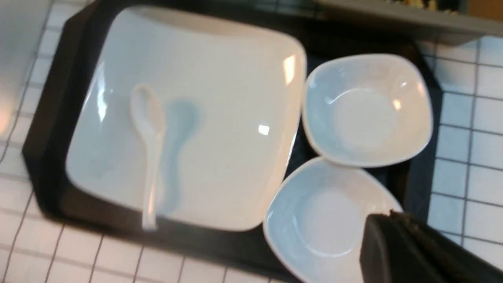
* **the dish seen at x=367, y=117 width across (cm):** 13.3
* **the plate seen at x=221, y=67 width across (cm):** 25.0
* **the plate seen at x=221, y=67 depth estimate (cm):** 43.0
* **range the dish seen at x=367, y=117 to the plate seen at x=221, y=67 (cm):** 18.3
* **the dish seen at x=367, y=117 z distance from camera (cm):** 41.2
